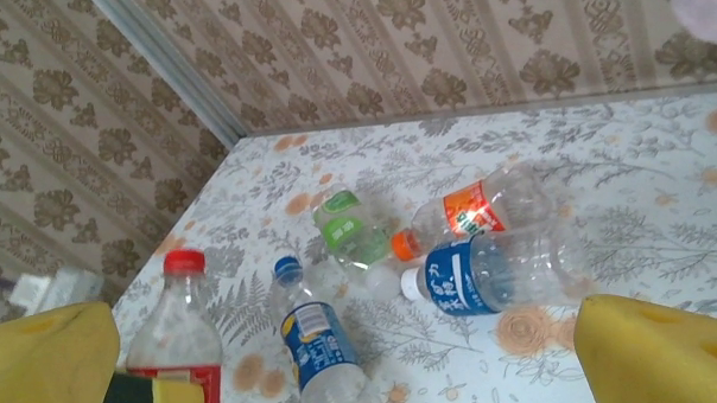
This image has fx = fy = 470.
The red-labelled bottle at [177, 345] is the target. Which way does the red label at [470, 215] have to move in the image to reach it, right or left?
left

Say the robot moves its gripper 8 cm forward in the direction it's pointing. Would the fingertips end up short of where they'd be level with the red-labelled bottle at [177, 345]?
yes

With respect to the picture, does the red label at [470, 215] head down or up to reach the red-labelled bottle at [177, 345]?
down

